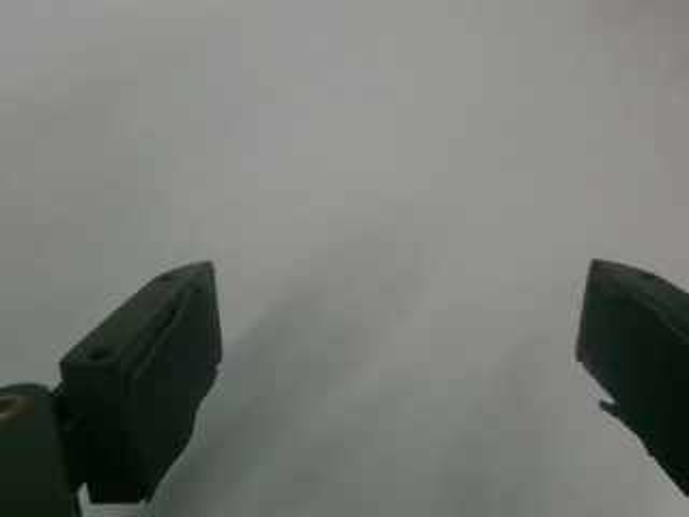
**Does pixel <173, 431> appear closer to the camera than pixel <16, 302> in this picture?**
Yes.

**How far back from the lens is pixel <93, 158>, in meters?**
The camera is 0.144 metres from pixel <93, 158>.

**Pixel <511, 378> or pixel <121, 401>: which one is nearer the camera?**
Going with pixel <121, 401>.

